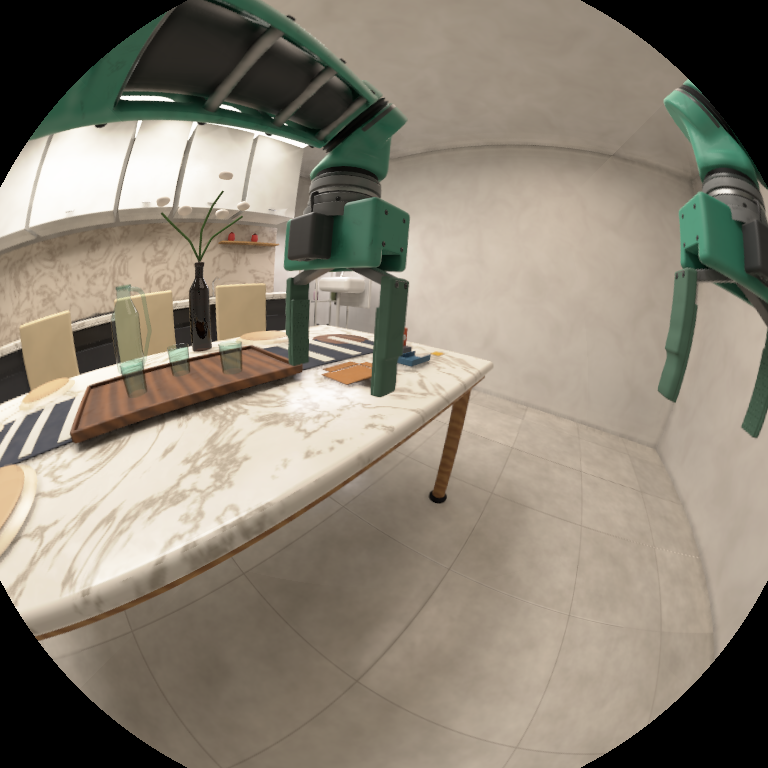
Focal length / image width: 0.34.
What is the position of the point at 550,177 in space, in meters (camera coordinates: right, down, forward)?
(1.733, -2.149, 1.694)

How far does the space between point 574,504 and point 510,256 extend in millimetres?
2349

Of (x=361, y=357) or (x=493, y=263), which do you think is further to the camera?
(x=493, y=263)

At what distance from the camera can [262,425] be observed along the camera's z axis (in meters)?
0.432

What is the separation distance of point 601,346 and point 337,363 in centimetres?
257.1

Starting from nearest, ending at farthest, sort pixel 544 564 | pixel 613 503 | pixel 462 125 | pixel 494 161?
pixel 544 564, pixel 613 503, pixel 462 125, pixel 494 161

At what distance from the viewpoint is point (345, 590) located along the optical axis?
0.764 meters

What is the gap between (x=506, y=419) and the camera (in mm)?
2246

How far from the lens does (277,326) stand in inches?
108.90

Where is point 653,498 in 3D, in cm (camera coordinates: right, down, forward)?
(202.2, 85.9, 104.6)

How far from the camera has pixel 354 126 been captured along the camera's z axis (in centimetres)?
13.7

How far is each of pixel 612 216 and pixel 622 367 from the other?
153.0 cm

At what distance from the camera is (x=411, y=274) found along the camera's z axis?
3026 millimetres

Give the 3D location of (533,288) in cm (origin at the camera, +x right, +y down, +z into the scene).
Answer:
(152.4, -97.4, 222.5)

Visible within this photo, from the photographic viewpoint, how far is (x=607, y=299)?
5.805 ft

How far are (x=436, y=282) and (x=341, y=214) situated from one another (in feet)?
9.759

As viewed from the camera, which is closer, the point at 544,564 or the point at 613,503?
the point at 544,564

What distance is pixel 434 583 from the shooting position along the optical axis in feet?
2.664

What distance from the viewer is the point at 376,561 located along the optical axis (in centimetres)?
91.0

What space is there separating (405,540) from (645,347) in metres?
2.750

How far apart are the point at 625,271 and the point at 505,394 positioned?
6.285 feet

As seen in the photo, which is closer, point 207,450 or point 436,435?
point 207,450

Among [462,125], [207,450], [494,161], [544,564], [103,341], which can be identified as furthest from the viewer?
[494,161]
